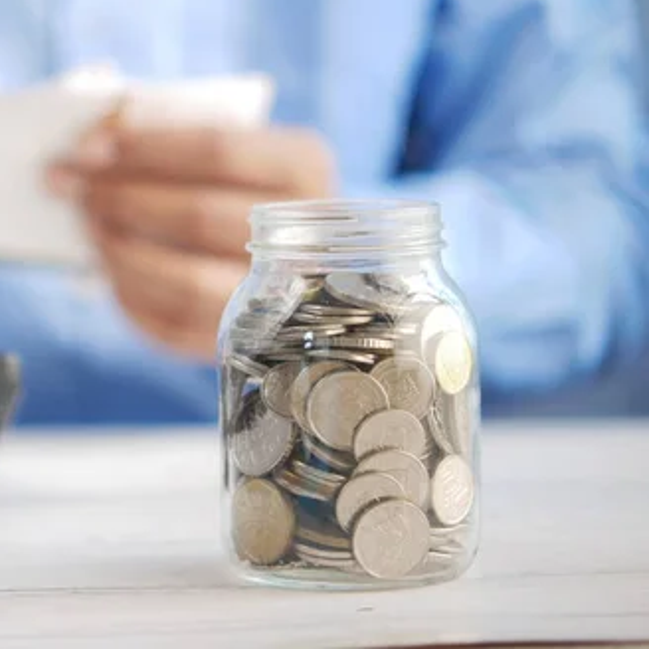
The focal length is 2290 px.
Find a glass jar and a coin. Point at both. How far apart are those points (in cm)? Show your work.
Glass jar: at (347, 400), depth ≈ 65.0 cm
Coin: at (262, 521), depth ≈ 66.4 cm
Difference across the image ≈ 4.3 cm
Depth difference = 66.4 - 65.0 = 1.4 cm
Straight-line distance = √(difference across the image² + depth difference²) = √(4.3² + 1.4²) = 4.5 cm
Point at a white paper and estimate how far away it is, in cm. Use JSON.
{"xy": [44, 135], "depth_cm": 106.0}
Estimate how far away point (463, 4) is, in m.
1.210
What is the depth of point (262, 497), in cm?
66.4
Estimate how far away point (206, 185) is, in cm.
106.2
